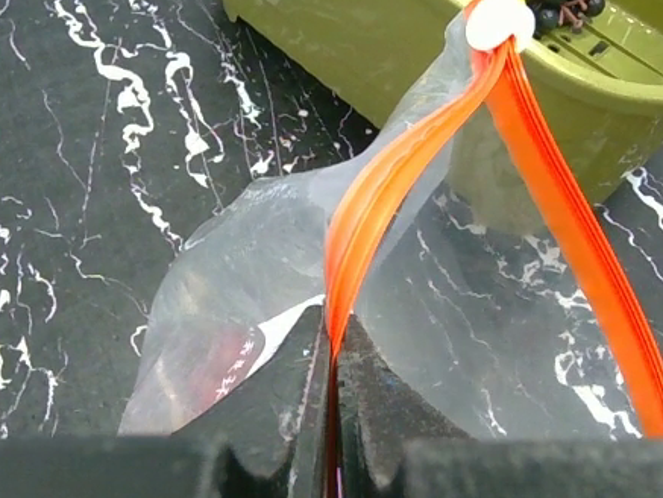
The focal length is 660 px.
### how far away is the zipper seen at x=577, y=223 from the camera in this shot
17.6 cm from the camera.

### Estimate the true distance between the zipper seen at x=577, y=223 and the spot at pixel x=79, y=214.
That's roughly 33.0 cm.

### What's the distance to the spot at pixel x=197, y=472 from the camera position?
Roughly 4.1 cm.

